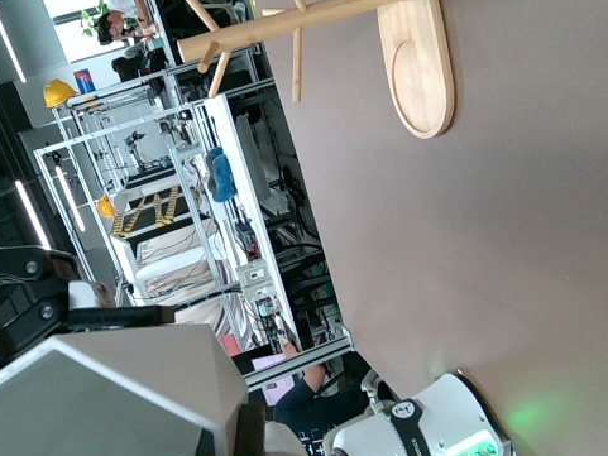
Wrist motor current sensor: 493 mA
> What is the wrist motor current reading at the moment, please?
The wrist motor current reading is 493 mA.
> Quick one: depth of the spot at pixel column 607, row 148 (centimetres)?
approximately 43.5 centimetres
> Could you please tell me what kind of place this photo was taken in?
A robotics lab or workshop
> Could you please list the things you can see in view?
I can see a wooden rack with pegs, an oval wooden piece, a white robot arm, metal framing, yellow hard hats, cables, a blue item and people.
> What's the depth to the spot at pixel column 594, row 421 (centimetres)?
approximately 56.1 centimetres
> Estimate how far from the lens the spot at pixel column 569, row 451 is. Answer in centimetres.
approximately 62.8 centimetres
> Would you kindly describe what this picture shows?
A tilted view from a robot's camera shows a plain tabletop with wooden items on it, part of a white robot arm with a green light, and a busy workspace with metal frames and people in the background.
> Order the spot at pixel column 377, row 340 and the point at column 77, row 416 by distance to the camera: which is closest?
the point at column 77, row 416
